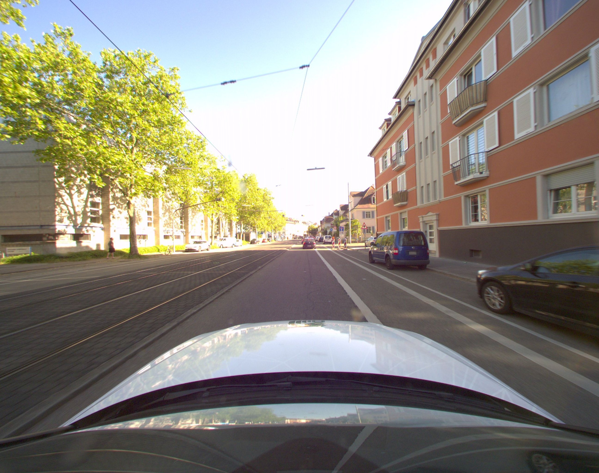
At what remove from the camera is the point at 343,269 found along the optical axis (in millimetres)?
10421

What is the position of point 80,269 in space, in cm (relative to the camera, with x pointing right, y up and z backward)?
(-1373, -209, -1376)

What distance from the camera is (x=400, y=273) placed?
361 inches

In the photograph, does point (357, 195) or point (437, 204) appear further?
point (357, 195)

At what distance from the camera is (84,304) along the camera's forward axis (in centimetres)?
512

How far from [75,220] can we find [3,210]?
4.77m

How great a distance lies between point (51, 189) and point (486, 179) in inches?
1185

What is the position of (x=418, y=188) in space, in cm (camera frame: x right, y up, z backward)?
(828, 330, -1613)

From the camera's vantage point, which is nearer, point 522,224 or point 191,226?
point 522,224

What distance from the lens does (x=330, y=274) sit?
9.11 metres

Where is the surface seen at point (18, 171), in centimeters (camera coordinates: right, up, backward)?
(-2339, 517, -1838)

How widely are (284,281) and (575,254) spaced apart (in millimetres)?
6605

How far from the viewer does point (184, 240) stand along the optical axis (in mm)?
37283

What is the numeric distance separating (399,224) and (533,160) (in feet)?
38.5

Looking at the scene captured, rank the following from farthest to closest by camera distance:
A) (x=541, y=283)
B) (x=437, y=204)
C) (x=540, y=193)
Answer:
(x=437, y=204) > (x=540, y=193) > (x=541, y=283)

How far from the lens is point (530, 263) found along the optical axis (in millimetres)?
3875

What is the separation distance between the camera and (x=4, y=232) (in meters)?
18.4

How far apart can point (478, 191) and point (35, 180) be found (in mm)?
31272

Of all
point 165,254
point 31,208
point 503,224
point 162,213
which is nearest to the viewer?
point 503,224

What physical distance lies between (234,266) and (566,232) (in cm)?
1274

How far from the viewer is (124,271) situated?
36.6 feet

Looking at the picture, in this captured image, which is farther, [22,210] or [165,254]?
[165,254]

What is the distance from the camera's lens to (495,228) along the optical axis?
9.68m
